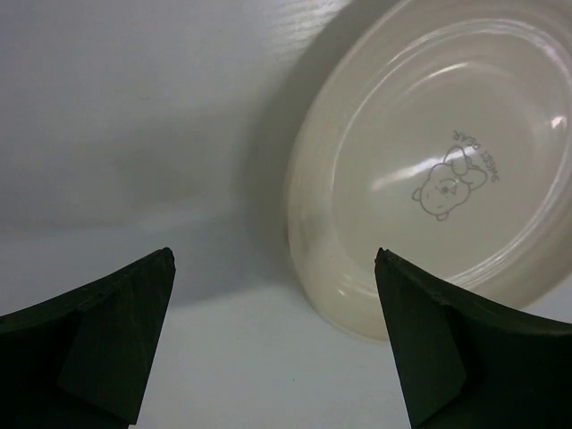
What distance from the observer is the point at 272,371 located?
0.234 m

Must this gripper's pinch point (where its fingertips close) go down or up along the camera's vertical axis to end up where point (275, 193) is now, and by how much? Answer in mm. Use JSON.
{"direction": "up", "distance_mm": 29}

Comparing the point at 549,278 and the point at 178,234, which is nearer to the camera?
the point at 178,234

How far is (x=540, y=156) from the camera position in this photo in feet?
0.629

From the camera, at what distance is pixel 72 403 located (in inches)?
3.16

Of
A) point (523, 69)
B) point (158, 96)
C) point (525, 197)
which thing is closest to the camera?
point (158, 96)

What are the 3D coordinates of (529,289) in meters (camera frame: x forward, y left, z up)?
(0.218, -0.151, -0.047)

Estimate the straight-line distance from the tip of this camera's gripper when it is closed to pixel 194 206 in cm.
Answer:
4.9

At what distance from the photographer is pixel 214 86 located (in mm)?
145

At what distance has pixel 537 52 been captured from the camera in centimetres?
16.2

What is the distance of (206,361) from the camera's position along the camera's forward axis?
21.8cm

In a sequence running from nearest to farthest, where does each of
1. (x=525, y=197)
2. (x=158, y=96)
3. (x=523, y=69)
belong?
1. (x=158, y=96)
2. (x=523, y=69)
3. (x=525, y=197)

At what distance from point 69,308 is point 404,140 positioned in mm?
151

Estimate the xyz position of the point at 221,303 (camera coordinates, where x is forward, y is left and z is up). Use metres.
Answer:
(0.199, 0.039, -0.050)

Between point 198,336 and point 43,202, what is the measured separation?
0.359 feet

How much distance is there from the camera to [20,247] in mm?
161

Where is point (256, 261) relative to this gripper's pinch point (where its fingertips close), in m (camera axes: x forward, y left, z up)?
(0.041, 0.011, -0.007)

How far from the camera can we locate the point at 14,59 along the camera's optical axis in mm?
127

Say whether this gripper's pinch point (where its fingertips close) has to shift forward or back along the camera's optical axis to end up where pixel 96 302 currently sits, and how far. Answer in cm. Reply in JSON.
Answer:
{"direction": "back", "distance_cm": 5.9}

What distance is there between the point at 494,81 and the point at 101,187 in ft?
0.620

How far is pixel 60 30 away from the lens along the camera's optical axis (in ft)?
0.413

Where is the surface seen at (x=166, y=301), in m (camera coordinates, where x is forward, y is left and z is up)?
(0.140, 0.049, -0.035)

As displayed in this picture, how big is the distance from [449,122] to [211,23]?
0.118 meters

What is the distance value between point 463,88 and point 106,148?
16.3 centimetres

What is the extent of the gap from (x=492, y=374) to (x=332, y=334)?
172mm

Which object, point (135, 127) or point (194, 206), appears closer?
point (135, 127)
